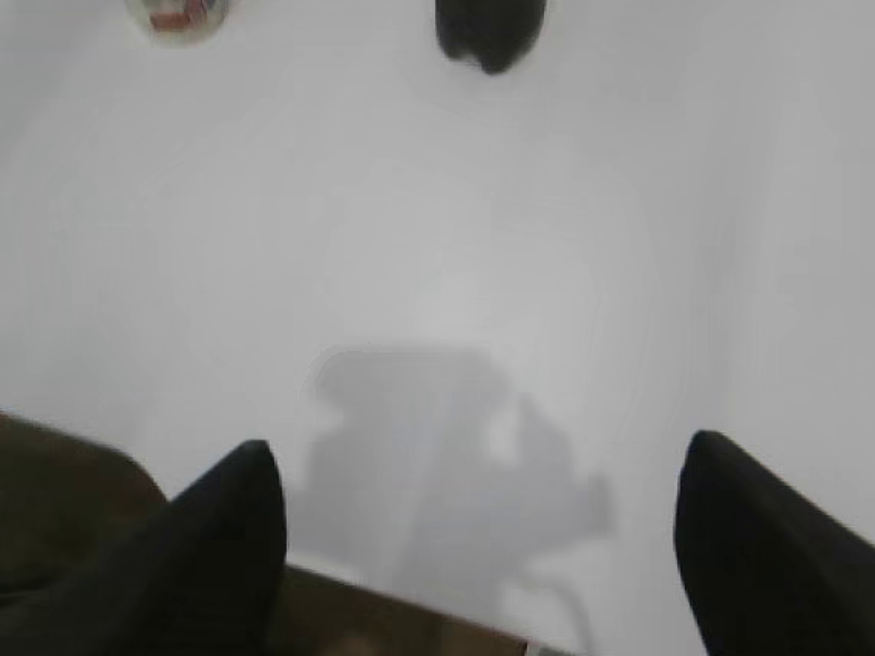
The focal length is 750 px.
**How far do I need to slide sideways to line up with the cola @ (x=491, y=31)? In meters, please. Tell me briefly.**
Estimate: 0.010 m to the right.

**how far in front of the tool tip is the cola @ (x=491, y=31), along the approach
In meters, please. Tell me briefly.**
0.353 m from the fingertips.

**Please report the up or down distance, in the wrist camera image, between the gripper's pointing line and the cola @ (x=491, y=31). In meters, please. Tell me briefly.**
Approximately 0.056 m up.

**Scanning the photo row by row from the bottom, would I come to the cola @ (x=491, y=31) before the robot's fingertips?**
No.

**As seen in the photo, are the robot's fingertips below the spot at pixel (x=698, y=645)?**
No.

